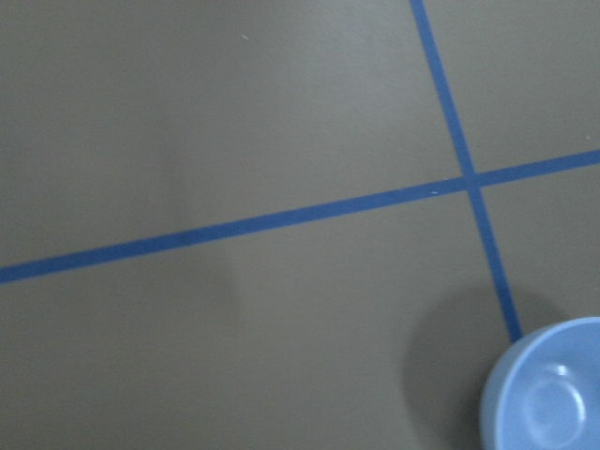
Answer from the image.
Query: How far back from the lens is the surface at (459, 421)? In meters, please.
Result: That's 0.285 meters.
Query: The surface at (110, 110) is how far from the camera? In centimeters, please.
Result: It's roughly 29.1 centimeters from the lens.
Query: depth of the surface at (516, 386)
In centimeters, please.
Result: I'd say 28.6 centimeters.
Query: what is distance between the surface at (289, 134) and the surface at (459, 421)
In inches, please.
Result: About 8.8 inches apart.
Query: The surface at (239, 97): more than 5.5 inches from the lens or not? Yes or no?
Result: Yes.
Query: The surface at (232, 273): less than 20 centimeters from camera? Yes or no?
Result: No.
